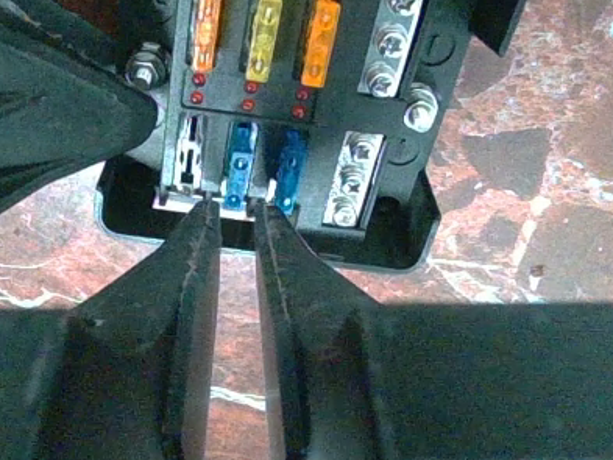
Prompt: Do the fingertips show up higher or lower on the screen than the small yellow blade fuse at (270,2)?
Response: Lower.

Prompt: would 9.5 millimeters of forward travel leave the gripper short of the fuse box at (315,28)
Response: Yep.

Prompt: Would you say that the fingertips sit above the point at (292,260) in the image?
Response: Yep.

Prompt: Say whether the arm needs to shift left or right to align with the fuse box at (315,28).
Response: right

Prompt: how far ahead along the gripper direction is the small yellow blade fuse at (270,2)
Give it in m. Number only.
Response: 0.023

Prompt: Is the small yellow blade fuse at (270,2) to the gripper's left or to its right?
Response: right

